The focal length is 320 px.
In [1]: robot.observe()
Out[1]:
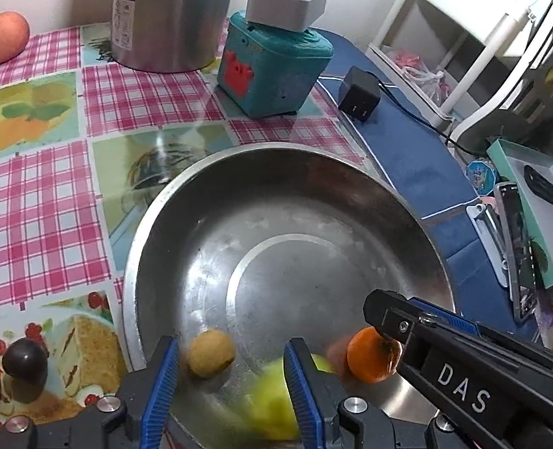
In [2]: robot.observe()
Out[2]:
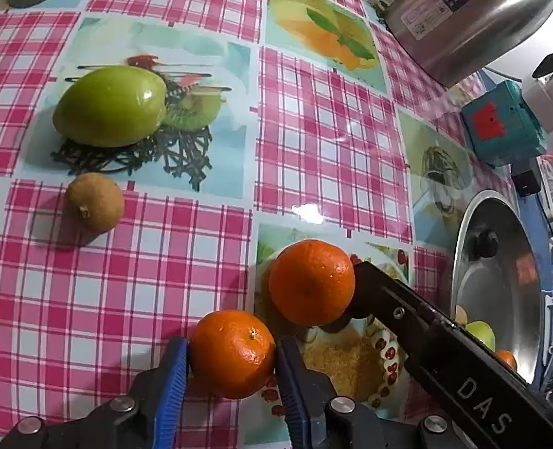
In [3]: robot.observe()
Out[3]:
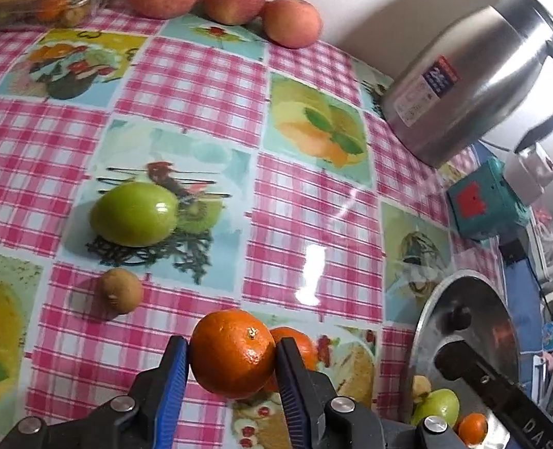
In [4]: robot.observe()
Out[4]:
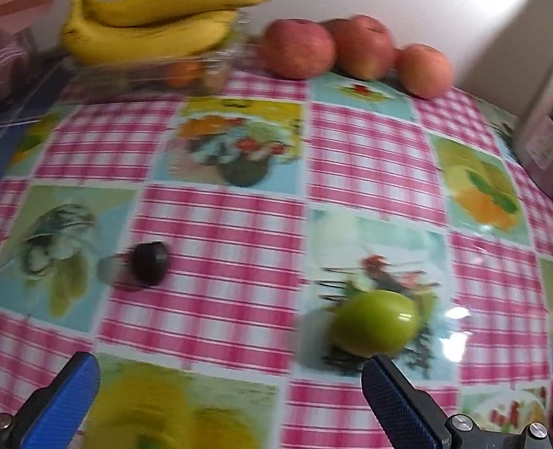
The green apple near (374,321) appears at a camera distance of 15.9 centimetres.
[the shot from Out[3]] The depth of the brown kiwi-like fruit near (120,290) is 14.9 centimetres.
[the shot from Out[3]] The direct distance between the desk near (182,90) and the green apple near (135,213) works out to 14.2 centimetres.
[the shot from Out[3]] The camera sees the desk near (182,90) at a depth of 24.8 centimetres.
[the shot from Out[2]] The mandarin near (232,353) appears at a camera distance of 10.3 centimetres.
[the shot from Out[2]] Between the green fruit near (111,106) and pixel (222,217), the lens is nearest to the green fruit near (111,106).
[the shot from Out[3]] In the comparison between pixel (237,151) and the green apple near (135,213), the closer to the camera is the green apple near (135,213).
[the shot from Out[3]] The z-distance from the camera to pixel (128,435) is 5.7 centimetres.
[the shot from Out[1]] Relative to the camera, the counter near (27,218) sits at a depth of 16.3 centimetres.
